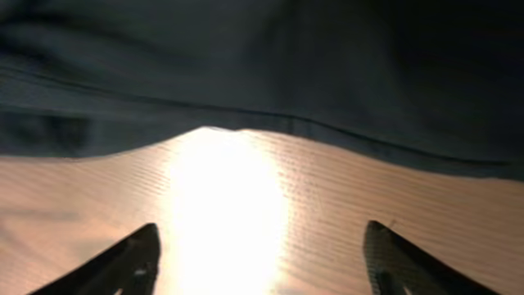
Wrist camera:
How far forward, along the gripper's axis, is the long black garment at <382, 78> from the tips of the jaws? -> 85 millimeters
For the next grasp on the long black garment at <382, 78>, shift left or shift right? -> Right
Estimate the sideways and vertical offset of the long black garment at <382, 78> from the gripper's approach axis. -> 71 millimeters to the right / 43 millimeters up
